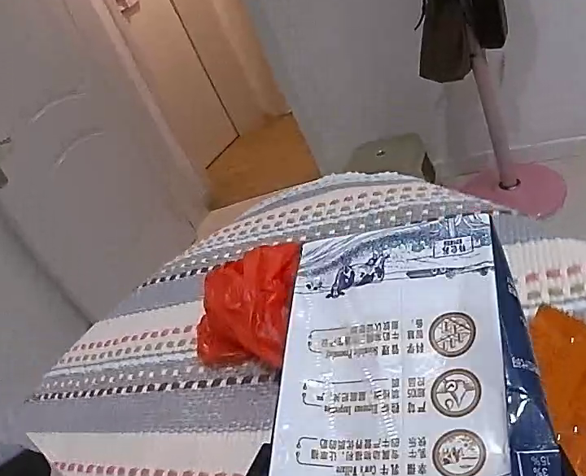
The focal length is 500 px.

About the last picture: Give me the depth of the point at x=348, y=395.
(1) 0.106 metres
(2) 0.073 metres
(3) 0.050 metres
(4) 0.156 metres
(1) 0.106 metres
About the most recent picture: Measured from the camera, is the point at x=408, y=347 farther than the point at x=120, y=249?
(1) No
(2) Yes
(1) No
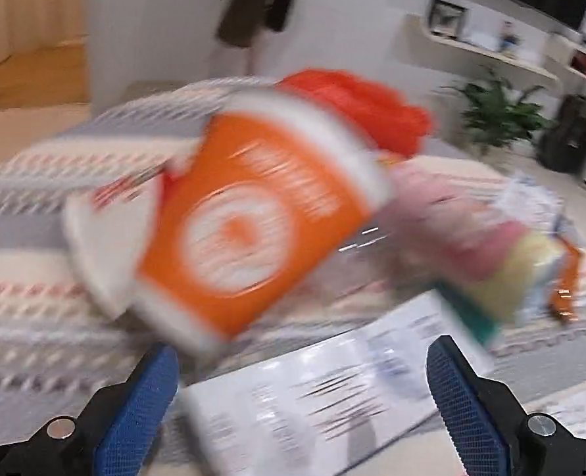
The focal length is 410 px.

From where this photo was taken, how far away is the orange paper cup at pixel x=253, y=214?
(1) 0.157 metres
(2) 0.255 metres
(1) 0.157 metres
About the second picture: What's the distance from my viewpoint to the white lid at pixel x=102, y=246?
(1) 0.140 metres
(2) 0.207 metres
(2) 0.207 metres
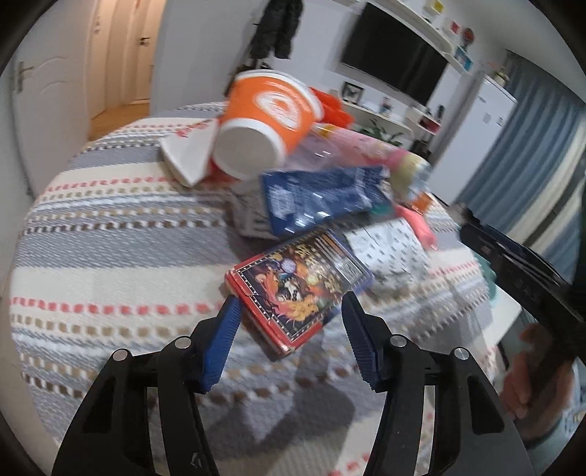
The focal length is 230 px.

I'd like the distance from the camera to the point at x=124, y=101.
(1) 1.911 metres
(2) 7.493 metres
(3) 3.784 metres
(1) 1.911 metres
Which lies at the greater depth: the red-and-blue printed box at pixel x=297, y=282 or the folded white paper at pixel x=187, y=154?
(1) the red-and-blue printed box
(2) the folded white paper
(2) the folded white paper
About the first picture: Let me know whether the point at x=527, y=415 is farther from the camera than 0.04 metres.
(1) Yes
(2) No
(1) Yes
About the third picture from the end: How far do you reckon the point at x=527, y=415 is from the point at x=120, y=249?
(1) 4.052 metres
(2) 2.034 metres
(2) 2.034 metres
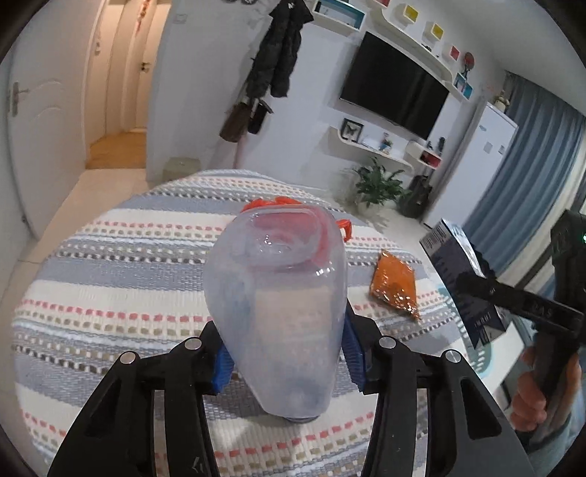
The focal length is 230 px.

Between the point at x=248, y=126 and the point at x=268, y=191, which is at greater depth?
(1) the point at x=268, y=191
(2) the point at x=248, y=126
(2) the point at x=248, y=126
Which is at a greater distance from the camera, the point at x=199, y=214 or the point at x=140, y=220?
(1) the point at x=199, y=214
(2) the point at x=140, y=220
(1) the point at x=199, y=214
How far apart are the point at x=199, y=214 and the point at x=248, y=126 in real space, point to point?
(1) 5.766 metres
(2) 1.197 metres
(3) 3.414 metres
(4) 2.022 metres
(2) 1.197 metres
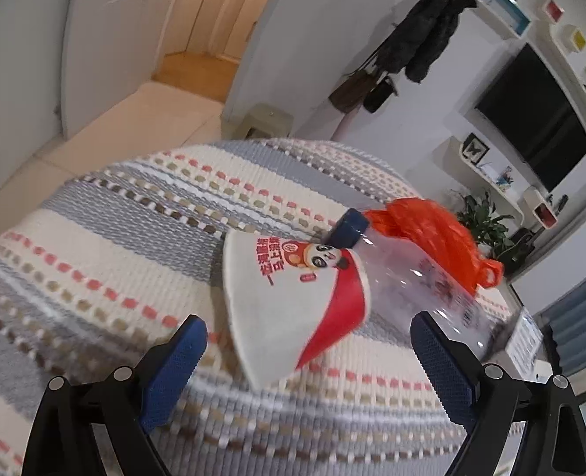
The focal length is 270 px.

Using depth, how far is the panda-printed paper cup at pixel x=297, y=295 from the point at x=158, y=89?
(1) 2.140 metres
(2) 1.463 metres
(1) 2.140 metres
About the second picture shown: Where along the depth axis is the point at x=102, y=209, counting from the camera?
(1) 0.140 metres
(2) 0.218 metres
(2) 0.218 metres
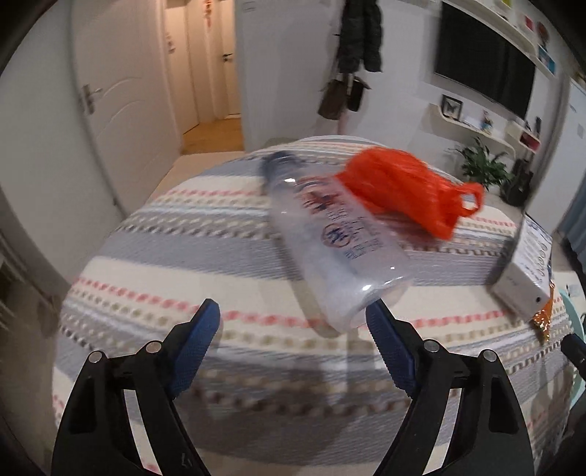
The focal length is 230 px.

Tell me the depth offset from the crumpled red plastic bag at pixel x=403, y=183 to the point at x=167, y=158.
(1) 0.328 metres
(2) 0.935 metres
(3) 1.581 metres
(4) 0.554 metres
(3) 1.581 metres
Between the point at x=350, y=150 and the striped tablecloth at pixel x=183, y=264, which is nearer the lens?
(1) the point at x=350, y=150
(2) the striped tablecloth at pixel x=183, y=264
(2) the striped tablecloth at pixel x=183, y=264
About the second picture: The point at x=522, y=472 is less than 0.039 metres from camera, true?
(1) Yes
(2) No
(2) No
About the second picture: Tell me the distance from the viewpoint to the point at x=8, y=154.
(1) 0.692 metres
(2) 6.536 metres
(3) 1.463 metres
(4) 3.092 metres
(3) 1.463 metres
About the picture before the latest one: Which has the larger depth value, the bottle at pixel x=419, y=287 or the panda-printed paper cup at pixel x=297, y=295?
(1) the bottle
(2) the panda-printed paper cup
(1) the bottle
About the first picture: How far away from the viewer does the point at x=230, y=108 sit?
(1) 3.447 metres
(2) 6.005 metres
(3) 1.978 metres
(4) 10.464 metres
(1) 3.447 metres
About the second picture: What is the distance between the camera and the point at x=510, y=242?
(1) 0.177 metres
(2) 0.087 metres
(1) 0.177 metres
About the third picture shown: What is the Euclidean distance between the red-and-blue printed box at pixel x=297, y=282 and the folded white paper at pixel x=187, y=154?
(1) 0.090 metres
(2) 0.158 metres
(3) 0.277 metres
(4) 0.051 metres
(2) 0.158 metres
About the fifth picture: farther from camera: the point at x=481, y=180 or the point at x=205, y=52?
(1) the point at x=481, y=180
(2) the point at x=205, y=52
(2) the point at x=205, y=52
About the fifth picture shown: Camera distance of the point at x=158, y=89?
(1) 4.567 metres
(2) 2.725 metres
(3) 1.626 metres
(3) 1.626 metres
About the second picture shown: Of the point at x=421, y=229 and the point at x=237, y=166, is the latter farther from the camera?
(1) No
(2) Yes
(1) No
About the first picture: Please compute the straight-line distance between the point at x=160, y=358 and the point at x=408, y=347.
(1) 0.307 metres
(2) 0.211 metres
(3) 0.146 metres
(1) 0.307 metres
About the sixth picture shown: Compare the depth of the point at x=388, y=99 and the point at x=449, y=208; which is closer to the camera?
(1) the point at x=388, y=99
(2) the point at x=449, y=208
(2) the point at x=449, y=208
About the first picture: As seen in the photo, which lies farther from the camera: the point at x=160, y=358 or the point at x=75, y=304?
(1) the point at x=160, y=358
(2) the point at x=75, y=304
(2) the point at x=75, y=304
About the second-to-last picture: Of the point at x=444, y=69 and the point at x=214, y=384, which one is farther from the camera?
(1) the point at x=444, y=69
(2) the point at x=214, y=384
(1) the point at x=444, y=69
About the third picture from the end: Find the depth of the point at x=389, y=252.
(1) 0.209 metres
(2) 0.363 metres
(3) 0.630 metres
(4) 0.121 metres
(2) 0.363 metres
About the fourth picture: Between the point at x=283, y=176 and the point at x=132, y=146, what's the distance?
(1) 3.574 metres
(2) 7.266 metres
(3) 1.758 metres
(3) 1.758 metres
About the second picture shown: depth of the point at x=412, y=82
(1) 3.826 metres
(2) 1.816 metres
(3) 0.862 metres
(2) 1.816 metres
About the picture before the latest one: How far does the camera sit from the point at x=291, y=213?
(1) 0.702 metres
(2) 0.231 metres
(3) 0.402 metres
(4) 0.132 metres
(2) 0.231 metres
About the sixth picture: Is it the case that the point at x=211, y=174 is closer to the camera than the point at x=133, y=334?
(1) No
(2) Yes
(1) No
